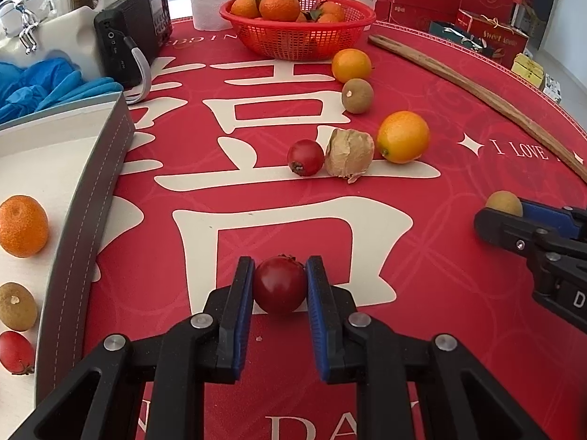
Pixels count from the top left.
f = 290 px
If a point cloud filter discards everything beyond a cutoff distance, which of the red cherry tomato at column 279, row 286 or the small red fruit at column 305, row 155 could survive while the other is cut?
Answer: the red cherry tomato
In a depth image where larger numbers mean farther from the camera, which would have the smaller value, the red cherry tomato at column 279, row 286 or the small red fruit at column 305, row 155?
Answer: the red cherry tomato
